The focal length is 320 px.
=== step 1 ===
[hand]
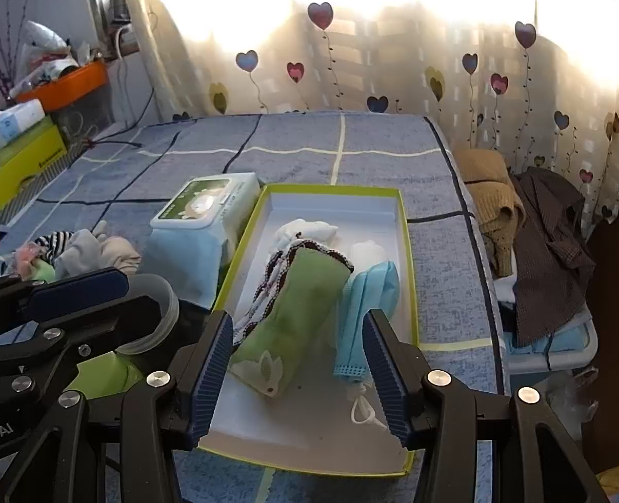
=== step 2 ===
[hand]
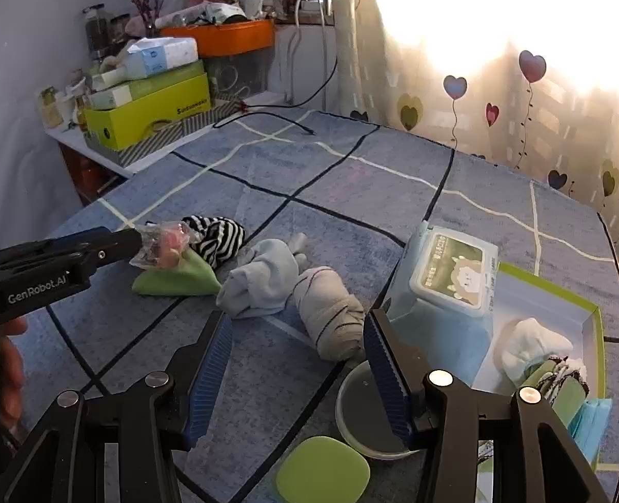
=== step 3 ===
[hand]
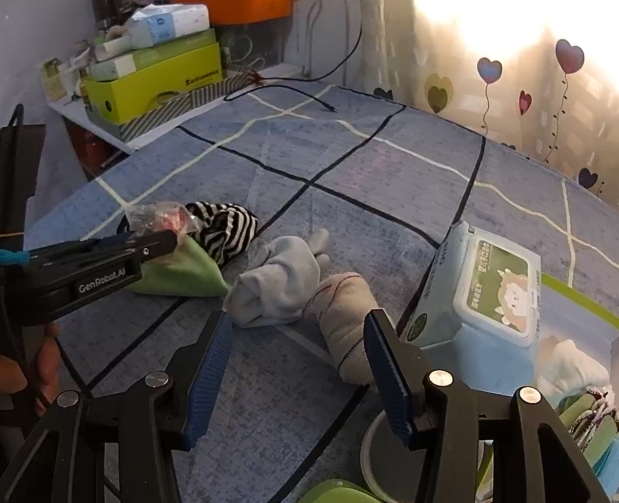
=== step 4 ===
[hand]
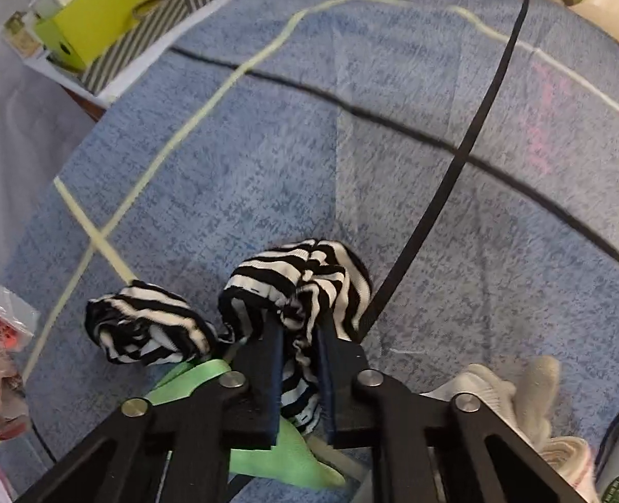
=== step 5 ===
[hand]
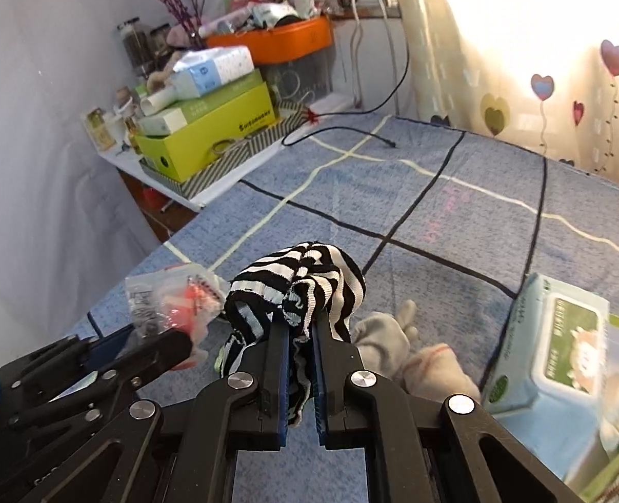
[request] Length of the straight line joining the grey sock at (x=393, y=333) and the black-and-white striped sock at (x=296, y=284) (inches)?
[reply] 6 inches
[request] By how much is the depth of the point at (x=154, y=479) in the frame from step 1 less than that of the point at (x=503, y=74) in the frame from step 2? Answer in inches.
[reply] 17 inches
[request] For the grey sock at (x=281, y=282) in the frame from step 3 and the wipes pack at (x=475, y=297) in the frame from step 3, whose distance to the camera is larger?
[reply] the grey sock
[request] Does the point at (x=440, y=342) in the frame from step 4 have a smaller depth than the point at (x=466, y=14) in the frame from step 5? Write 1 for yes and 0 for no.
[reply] 1
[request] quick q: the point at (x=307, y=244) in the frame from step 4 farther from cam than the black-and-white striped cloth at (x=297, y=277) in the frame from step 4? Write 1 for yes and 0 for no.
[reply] 1
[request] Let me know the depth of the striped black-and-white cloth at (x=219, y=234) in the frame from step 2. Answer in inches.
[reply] 12 inches
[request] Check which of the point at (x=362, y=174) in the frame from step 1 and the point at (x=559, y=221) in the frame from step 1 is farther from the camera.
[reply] the point at (x=559, y=221) in the frame from step 1
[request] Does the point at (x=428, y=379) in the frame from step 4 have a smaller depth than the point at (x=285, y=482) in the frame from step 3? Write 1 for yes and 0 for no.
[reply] 1
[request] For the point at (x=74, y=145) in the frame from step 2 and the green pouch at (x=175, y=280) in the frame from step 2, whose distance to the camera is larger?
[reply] the point at (x=74, y=145) in the frame from step 2
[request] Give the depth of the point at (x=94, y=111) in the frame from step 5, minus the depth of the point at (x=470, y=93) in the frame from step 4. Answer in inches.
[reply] 25 inches
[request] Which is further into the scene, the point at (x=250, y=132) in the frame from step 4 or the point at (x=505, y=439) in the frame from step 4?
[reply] the point at (x=250, y=132) in the frame from step 4
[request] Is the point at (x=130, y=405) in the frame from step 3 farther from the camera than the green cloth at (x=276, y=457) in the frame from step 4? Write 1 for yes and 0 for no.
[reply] 0
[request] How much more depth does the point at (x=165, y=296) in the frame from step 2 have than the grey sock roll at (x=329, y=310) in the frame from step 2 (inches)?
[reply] 2 inches
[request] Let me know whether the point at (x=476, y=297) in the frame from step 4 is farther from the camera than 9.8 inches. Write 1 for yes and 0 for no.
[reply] 0
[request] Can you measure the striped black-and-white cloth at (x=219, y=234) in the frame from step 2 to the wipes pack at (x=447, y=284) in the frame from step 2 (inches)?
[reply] 9 inches
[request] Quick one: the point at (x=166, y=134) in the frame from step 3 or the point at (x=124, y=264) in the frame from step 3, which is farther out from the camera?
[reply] the point at (x=166, y=134) in the frame from step 3
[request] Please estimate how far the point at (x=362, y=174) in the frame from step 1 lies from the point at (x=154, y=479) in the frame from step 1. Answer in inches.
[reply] 16 inches
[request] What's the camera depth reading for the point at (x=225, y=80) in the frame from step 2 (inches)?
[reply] 27 inches
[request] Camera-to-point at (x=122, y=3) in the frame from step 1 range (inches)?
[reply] 22 inches
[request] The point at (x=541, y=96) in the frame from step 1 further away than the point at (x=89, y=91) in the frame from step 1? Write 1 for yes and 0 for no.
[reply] 0
